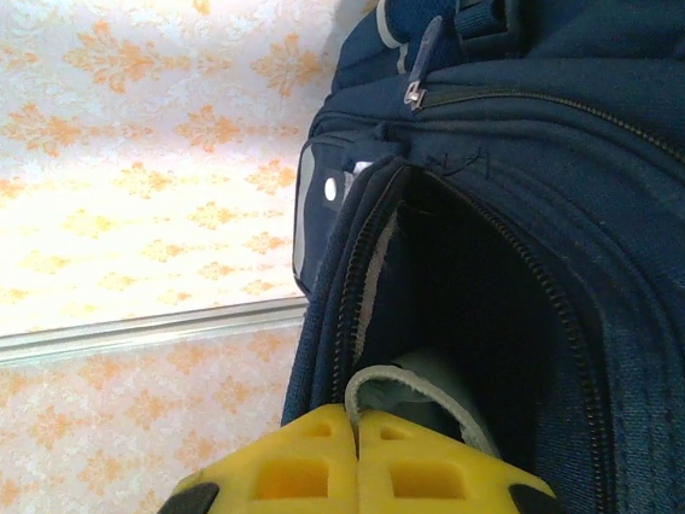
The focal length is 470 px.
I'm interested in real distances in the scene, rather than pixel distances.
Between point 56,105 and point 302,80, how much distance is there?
0.182 metres

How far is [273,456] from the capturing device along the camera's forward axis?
0.236ft

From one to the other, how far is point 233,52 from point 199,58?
2.4 centimetres

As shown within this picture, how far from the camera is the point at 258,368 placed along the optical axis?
769 millimetres

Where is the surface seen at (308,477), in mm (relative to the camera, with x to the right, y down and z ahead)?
(-5, 34, 72)

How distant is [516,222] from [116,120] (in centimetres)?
35.6

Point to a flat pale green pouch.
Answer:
[428, 378]

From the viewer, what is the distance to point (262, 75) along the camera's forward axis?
1.204ft

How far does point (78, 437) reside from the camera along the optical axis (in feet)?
2.213

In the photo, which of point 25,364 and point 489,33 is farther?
point 25,364

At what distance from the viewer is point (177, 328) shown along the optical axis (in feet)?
2.468

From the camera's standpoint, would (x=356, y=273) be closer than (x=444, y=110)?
Yes

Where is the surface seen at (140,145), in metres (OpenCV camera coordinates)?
(-0.172, -0.095, 0.407)

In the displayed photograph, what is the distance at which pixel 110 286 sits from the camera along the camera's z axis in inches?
24.72

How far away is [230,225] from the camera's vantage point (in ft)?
1.827

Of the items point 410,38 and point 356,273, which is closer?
point 356,273

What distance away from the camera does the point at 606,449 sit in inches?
3.52
